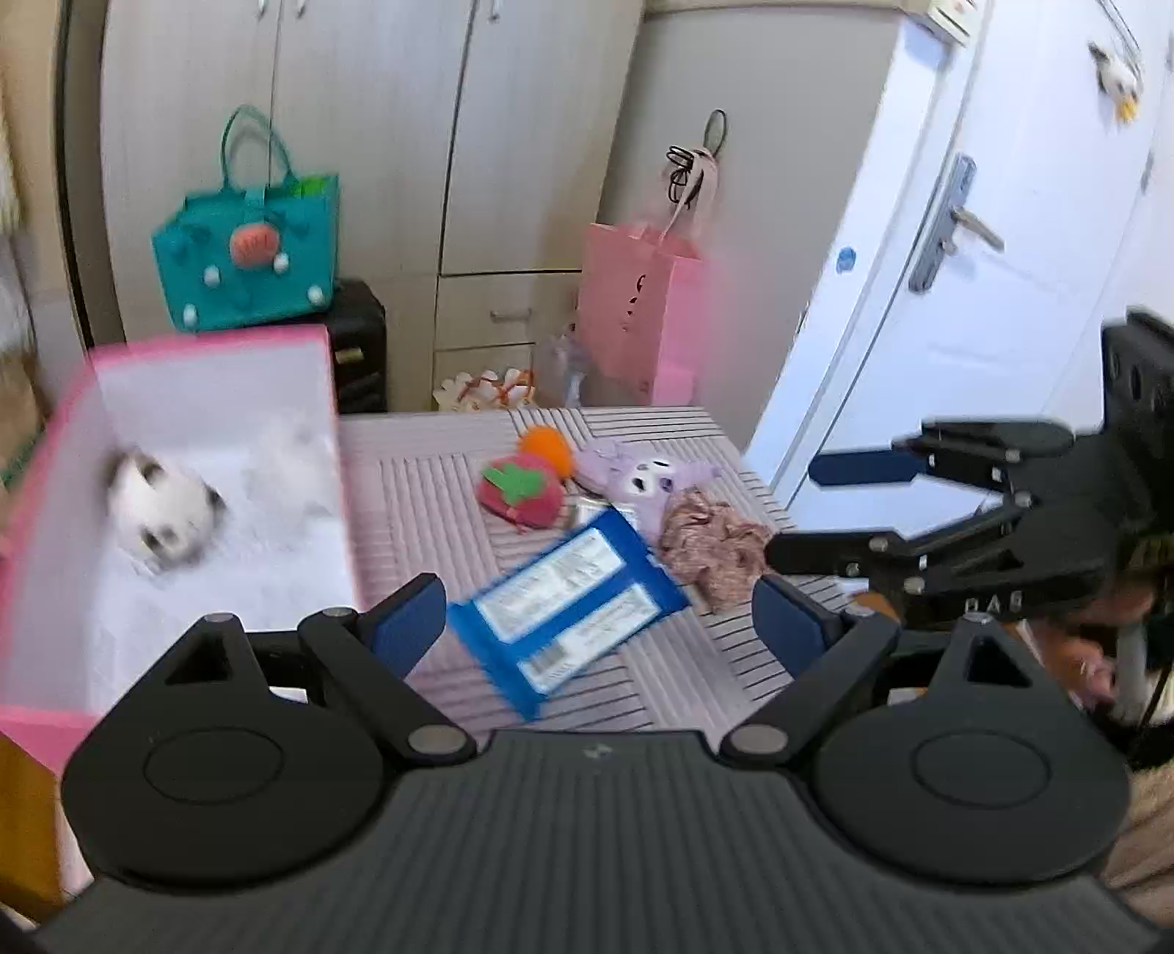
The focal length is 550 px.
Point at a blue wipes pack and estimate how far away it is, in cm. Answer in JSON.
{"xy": [593, 591], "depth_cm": 32.7}
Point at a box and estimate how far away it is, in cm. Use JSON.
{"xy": [221, 389], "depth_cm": 34.3}
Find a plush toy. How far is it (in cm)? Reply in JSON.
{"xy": [637, 478], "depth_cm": 43.1}
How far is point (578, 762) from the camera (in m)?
0.056
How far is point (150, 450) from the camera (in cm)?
33.9
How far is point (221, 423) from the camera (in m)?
0.360
